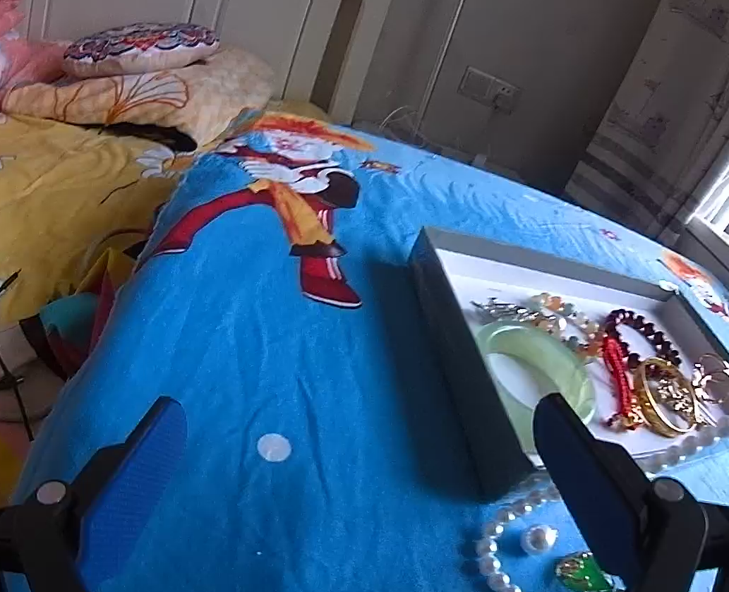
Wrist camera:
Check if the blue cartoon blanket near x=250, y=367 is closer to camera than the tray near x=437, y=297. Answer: Yes
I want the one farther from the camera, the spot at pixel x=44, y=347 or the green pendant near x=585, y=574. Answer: The spot at pixel x=44, y=347
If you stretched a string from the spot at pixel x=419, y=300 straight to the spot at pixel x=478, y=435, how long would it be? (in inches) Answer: 3.9 in
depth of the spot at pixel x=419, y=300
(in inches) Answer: 10.0 in
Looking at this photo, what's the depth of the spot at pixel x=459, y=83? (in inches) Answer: 43.0 in
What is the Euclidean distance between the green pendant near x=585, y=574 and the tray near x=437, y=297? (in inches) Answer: 6.2 in
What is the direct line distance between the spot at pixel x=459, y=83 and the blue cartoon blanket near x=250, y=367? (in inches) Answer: 45.2 in
